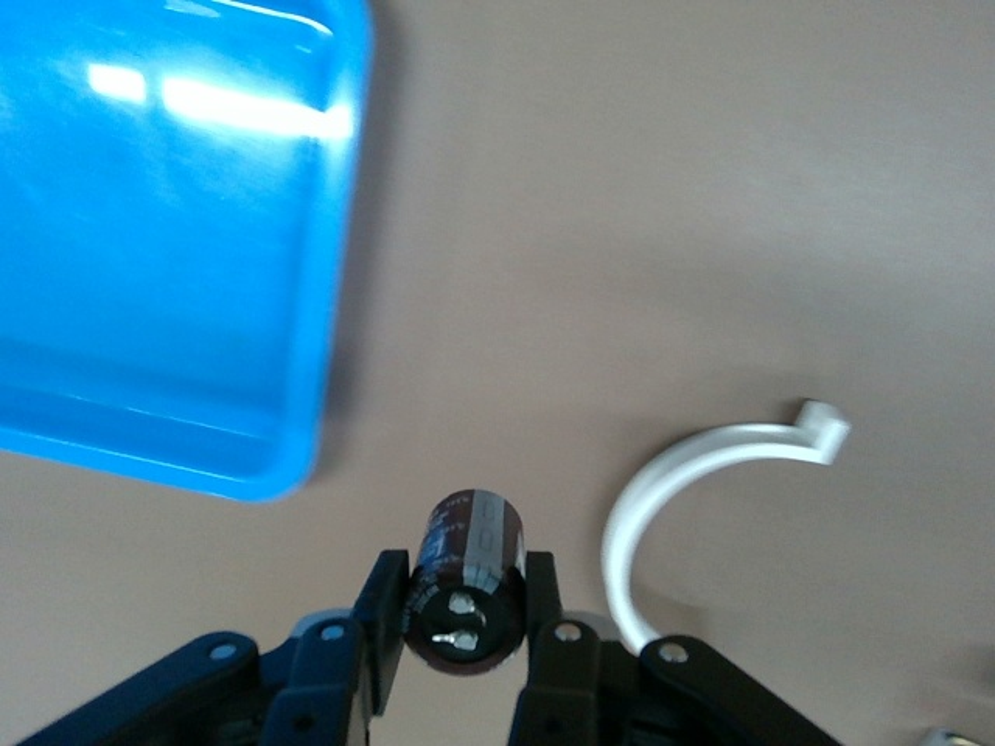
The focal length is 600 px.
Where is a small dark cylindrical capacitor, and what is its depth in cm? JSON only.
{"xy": [464, 610], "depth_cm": 13.7}
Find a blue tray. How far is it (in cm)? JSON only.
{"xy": [181, 132], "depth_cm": 29.4}
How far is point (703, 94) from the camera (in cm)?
28.0
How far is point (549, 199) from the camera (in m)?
0.296
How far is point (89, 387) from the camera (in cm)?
33.6
